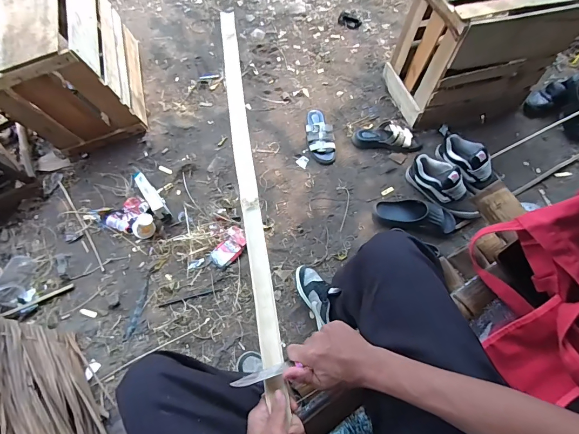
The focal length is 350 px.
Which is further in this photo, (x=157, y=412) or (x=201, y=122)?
(x=201, y=122)

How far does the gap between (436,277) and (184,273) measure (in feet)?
2.684

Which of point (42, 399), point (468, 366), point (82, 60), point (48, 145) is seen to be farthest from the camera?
point (48, 145)

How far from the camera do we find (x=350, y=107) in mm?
1423

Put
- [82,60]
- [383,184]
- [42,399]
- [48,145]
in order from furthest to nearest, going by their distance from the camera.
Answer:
[48,145] → [383,184] → [82,60] → [42,399]

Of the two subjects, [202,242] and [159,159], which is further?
[159,159]

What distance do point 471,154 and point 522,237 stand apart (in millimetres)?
728

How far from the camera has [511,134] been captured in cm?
139.6

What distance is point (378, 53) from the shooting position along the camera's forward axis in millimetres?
1523

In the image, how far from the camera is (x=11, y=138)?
1.429 m

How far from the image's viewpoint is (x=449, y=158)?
47.86 inches

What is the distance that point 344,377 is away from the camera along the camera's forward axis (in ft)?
1.483

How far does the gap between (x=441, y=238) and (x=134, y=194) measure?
1046 millimetres

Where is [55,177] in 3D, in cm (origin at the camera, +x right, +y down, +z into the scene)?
(-87.1, -14.5, 130.3)

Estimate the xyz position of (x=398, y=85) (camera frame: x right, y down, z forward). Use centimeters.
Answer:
(42.4, -51.0, 137.0)

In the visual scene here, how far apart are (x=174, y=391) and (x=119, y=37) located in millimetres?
1331

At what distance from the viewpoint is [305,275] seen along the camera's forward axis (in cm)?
103.0

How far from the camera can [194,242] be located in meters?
1.143

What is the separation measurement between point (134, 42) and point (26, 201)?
76.0 centimetres

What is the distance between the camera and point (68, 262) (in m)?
1.126

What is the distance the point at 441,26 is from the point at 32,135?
153.6 cm

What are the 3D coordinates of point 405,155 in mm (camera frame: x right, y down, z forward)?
(423, -226, 1290)

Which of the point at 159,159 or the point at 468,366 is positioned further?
the point at 159,159
